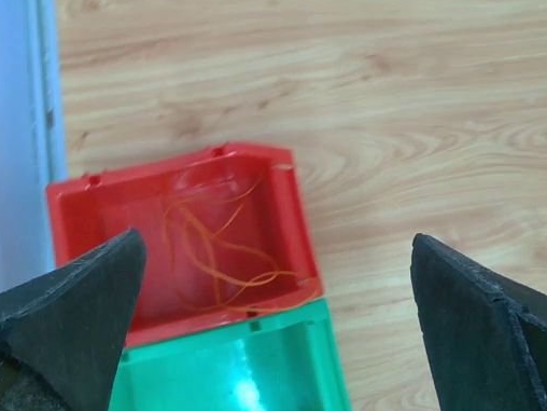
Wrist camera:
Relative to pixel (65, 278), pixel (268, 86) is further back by 0.314 meters.
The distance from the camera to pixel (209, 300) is 0.391 meters.
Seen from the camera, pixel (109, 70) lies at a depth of 0.416 meters.
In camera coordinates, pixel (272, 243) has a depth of 0.379 meters.
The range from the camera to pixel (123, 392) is 0.368 meters.
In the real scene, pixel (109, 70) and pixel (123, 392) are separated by 0.273 meters, point to point.
